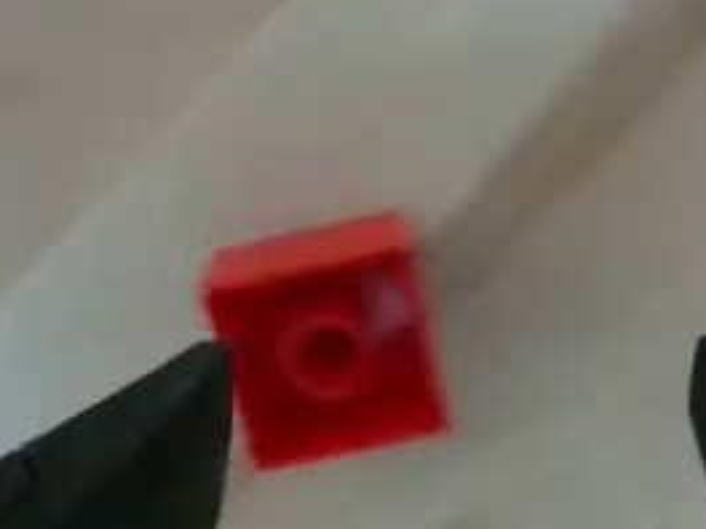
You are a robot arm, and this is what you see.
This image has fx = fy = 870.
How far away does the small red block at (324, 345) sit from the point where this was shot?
About 13.4 centimetres from the camera.
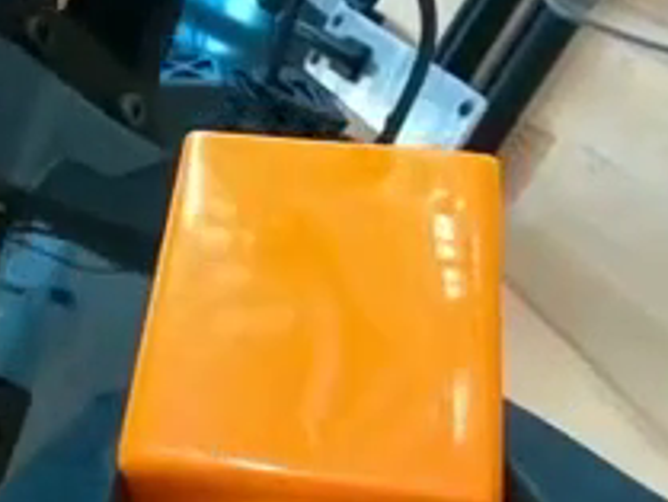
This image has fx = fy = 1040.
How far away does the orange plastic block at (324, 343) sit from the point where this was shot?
About 8.8 centimetres from the camera.
